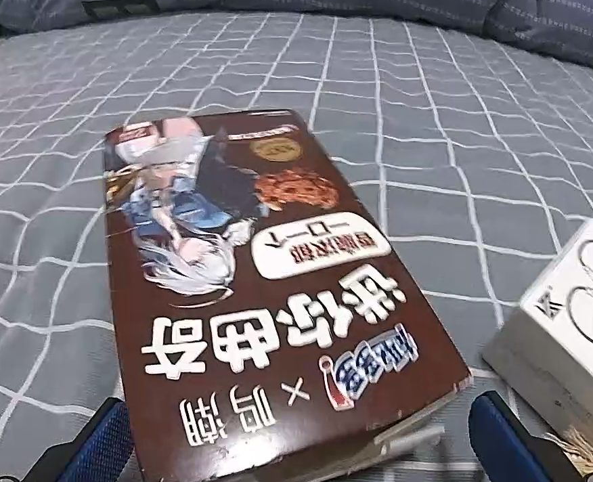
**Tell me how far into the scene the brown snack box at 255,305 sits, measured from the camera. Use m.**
~0.113 m.

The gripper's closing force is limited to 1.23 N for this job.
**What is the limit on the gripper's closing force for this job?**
The closing force is limited to 1.23 N.

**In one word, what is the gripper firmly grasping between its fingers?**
Nothing

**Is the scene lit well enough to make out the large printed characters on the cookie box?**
Yes, the lighting is bright enough for the large printed characters to be clearly visible.

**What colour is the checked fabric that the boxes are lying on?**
Grey with white lines

